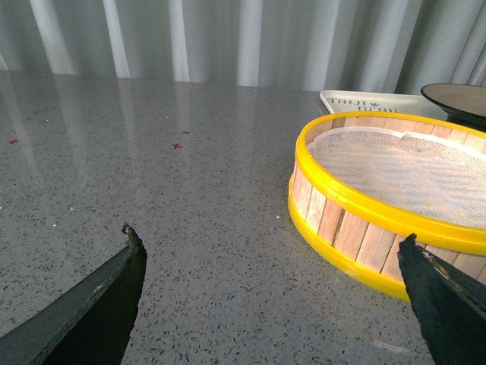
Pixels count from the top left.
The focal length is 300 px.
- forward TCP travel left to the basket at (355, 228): 0.094 metres
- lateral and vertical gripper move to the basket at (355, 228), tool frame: 0.070 metres to the right / 0.067 metres down
